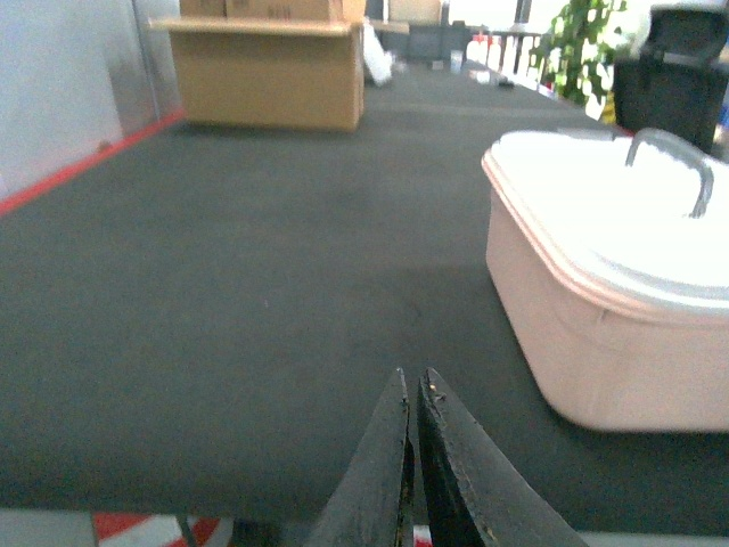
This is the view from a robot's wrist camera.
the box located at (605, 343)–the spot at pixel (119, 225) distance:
67 centimetres.
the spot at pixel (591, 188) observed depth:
39 centimetres.
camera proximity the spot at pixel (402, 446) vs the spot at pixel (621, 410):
The spot at pixel (402, 446).
